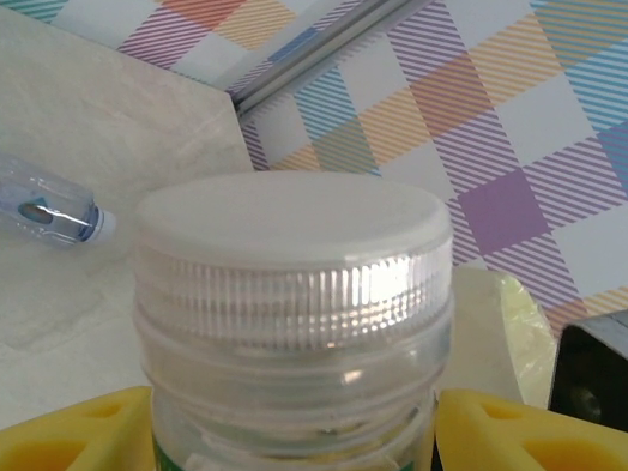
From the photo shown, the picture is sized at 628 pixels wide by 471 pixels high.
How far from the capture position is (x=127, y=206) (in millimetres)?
488

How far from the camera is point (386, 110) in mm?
694

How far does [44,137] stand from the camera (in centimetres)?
43.6

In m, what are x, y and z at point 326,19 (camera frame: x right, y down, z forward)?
(0.018, -0.317, 0.687)

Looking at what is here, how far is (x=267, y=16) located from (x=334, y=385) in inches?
25.72

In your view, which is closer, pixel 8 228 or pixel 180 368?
pixel 180 368

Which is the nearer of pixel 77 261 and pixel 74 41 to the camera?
pixel 77 261

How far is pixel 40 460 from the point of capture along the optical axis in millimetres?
69

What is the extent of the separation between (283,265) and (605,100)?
24.74 inches

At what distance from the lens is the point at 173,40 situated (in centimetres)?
60.6

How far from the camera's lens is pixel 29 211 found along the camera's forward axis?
35.9 centimetres

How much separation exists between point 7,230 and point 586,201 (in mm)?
609

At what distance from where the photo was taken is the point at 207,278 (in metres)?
0.062

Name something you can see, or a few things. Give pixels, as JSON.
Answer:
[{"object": "clear plastic bottle", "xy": [294, 305]}]

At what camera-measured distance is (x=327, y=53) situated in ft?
2.339

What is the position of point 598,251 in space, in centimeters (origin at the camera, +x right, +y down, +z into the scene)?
(33.7, 1.8, 56.4)

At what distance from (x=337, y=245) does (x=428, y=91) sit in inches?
25.71

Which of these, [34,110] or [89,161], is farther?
[89,161]
